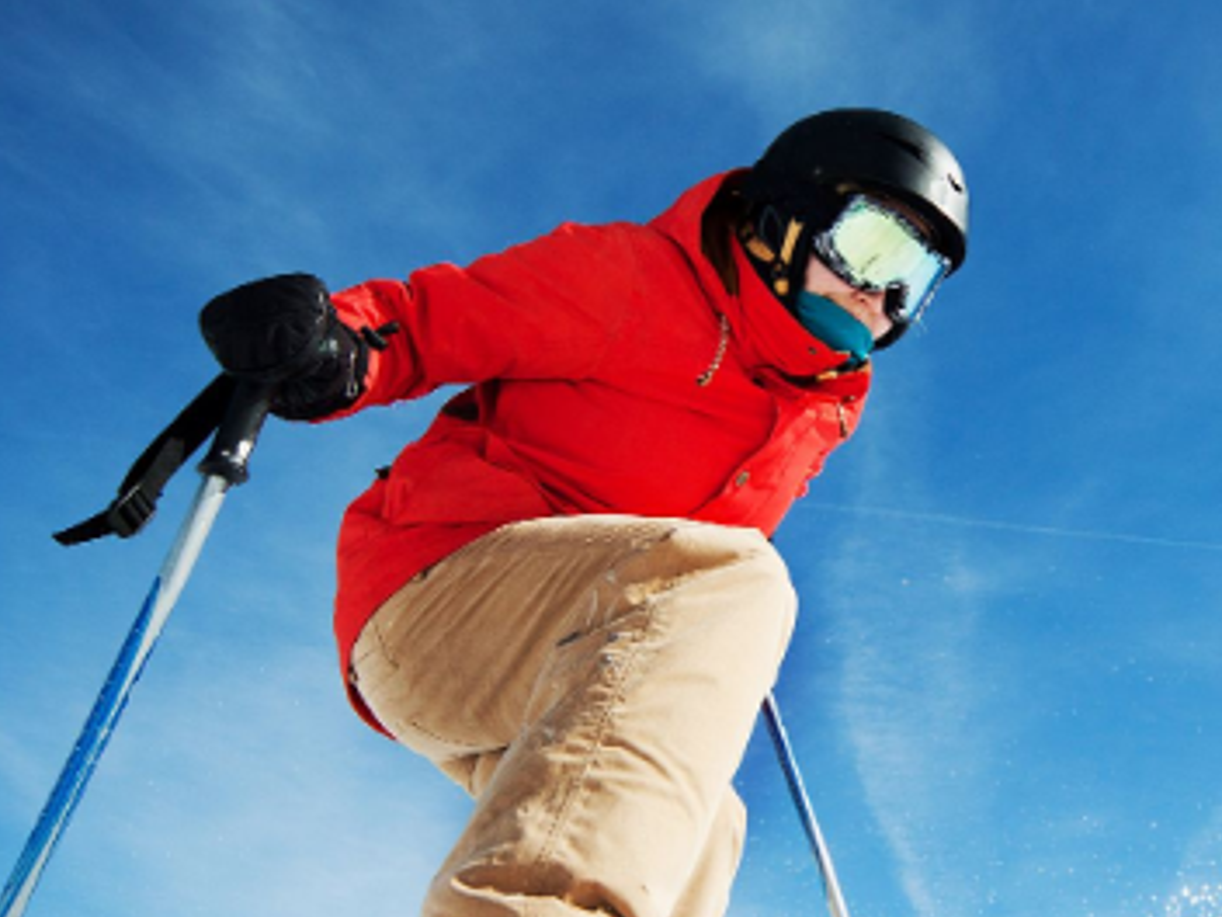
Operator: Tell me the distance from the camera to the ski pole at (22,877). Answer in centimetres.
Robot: 117 cm
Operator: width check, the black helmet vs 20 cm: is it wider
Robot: Yep
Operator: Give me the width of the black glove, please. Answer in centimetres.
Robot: 13 cm
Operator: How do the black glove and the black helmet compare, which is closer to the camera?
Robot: The black glove
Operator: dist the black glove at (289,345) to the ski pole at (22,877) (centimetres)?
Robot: 54 cm
